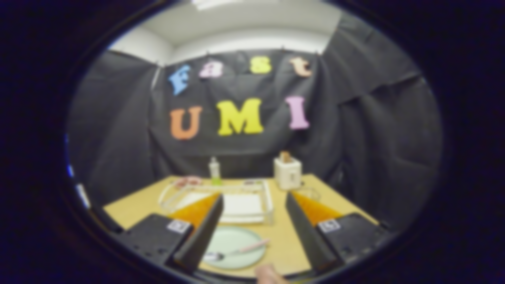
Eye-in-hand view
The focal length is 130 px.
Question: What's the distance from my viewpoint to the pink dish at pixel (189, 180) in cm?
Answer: ~79.3 cm

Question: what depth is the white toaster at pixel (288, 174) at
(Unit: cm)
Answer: ~62.4 cm

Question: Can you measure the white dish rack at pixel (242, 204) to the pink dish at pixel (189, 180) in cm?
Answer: ~51.3 cm

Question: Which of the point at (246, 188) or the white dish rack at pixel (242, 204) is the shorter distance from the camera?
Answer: the white dish rack at pixel (242, 204)

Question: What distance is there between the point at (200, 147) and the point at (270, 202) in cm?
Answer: ~80.2 cm

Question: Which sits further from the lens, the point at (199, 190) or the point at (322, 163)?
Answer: the point at (322, 163)

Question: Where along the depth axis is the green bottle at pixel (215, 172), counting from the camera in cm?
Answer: ~70.3 cm

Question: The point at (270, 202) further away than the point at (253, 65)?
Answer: no

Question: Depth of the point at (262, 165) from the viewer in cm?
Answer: ~96.9 cm

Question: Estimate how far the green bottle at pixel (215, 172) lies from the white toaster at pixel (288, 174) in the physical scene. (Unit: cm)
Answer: ~41.1 cm

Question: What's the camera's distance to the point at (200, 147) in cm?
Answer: ~96.6 cm

